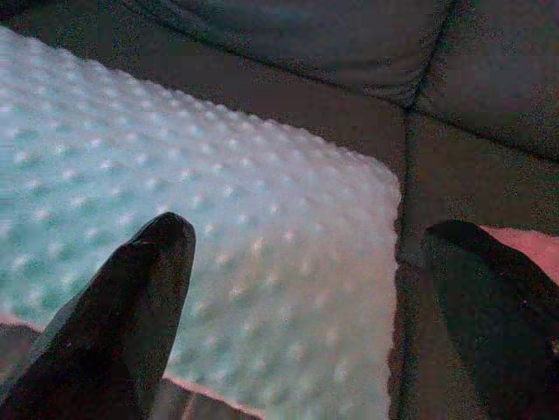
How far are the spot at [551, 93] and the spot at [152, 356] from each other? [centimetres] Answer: 56.1 centimetres or so.
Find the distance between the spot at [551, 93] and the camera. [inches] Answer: I'd estimate 17.5 inches.
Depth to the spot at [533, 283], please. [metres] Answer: It's roughly 0.067 metres from the lens.
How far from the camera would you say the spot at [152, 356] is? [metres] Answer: I'd say 0.070 metres.
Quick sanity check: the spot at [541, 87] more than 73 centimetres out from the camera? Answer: nope
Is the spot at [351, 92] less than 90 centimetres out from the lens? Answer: yep
